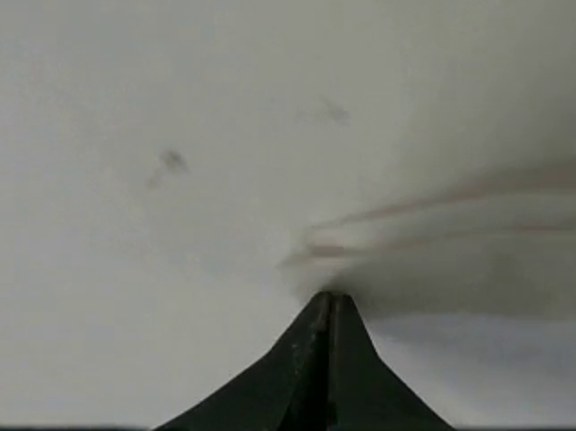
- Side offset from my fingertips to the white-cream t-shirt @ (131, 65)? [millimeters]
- Left 37 millimeters.
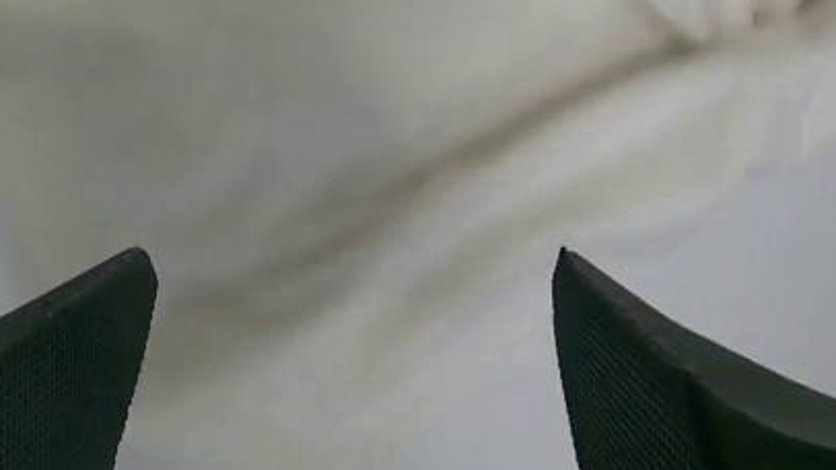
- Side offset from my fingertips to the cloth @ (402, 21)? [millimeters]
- Right 11 millimeters.
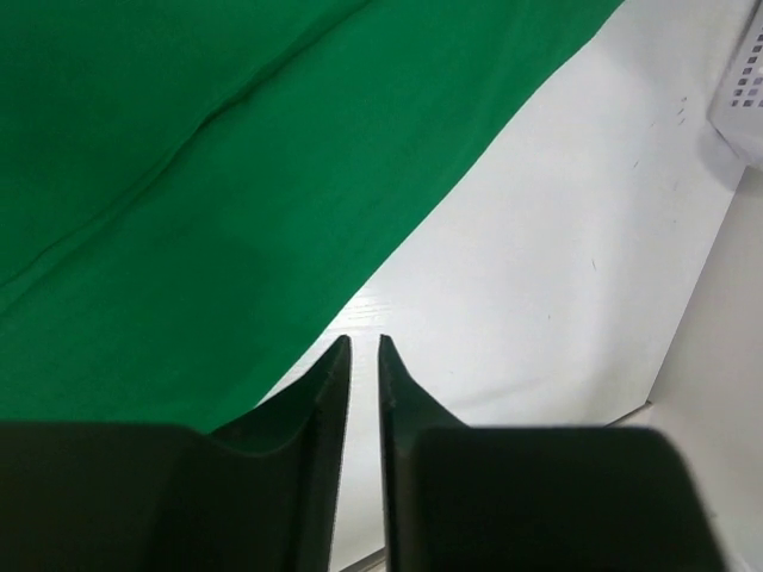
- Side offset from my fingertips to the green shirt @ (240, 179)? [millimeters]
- Left 51 millimeters.
